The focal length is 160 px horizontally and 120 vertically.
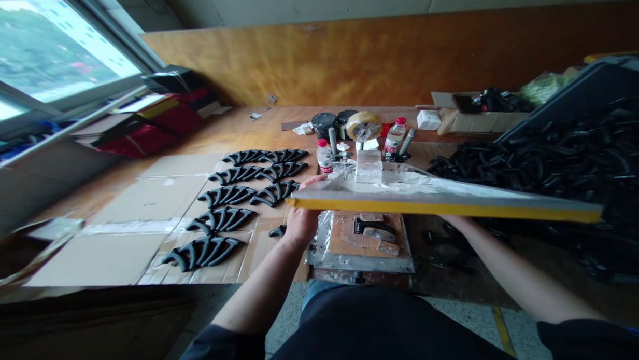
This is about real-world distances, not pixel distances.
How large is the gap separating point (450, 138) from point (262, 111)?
127.2 cm

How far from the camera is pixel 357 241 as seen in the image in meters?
0.423

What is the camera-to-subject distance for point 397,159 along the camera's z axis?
45.4 centimetres

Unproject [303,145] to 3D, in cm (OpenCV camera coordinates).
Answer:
(-8.1, -24.8, 89.3)

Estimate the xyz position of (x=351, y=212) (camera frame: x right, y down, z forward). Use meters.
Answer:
(0.099, 0.134, 0.487)

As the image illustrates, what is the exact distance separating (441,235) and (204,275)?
2.350 feet

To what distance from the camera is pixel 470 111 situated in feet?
2.047

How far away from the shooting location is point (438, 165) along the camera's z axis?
61.9cm

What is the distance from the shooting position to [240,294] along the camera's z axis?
23.8cm

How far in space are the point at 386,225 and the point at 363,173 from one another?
0.738 feet

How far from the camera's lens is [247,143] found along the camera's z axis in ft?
3.267

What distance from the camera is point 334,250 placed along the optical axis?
0.422m

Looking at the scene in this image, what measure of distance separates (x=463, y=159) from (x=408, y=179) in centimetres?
51.7

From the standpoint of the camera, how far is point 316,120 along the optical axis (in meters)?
0.764

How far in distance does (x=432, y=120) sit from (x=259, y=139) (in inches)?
38.58

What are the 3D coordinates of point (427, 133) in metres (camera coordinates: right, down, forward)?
(0.619, -0.358, 0.865)

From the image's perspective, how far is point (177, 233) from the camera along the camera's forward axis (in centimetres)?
62.3
